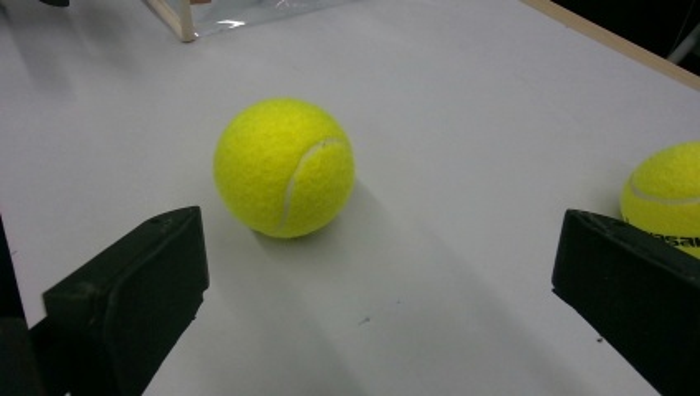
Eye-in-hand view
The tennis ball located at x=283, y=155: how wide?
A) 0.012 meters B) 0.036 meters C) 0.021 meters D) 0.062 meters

D

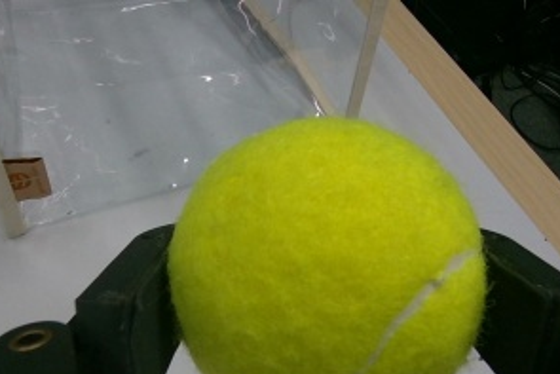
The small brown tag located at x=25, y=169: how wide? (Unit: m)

0.018 meters

